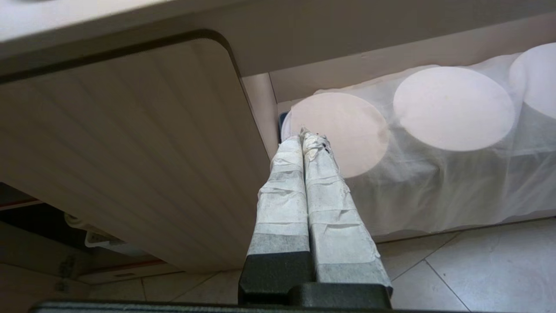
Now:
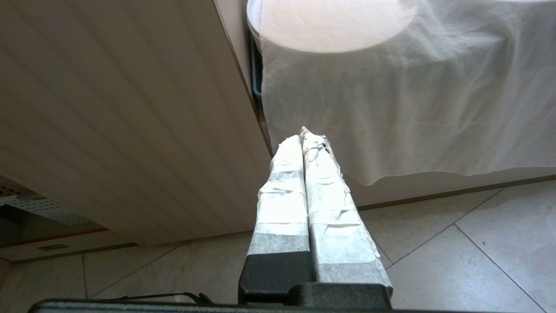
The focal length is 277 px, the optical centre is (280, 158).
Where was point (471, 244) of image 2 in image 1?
[436, 275]
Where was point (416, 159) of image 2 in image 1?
[391, 224]
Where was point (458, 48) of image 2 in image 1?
[411, 172]
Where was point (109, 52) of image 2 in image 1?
[217, 193]
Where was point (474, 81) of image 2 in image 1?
[423, 188]
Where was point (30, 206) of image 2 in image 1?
[113, 247]
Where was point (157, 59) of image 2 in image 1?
[242, 195]
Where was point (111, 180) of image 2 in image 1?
[189, 240]
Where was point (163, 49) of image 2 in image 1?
[246, 192]
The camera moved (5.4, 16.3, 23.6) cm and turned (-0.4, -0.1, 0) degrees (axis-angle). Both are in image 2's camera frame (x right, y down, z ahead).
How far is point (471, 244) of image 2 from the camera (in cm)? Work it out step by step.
Same point in image 1: (436, 275)
Lens distortion: small
With the camera's turn undone = (436, 275) rotated by (0.4, 0.1, 0) degrees = (436, 273)
Disparity in x = 436 - 471 = -35 px
Pixels from centre = 436 - 280 = 156 px
Depth = (focal length * move right - pixels from centre * move ahead) / disparity = (277 * 5.4 - 156 * 23.6) / (-35) = (1495.8 - 3681.6) / (-35) = -2185.8 / (-35) = 62.5 cm
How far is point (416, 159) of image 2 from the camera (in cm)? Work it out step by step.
Same point in image 1: (391, 224)
Lens distortion: small
With the camera's turn undone = (391, 224) rotated by (0.4, 0.1, 0) degrees = (391, 222)
Disparity in y = 222 - 159 = 63 px
Pixels from centre = 222 - 158 = 64 px
Depth = (focal length * move down - pixels from centre * move ahead) / disparity = (277 * 16.3 - 64 * 23.6) / 63 = (4515.1 - 1510.4) / 63 = 3004.7 / 63 = 47.7 cm
